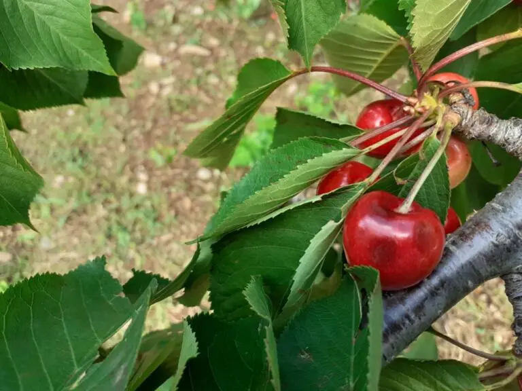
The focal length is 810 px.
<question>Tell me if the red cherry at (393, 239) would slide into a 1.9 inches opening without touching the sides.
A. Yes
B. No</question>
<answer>A</answer>
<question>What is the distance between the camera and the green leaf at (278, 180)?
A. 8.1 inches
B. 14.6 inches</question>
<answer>A</answer>
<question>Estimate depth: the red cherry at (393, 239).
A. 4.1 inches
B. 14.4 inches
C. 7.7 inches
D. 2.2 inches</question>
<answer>C</answer>
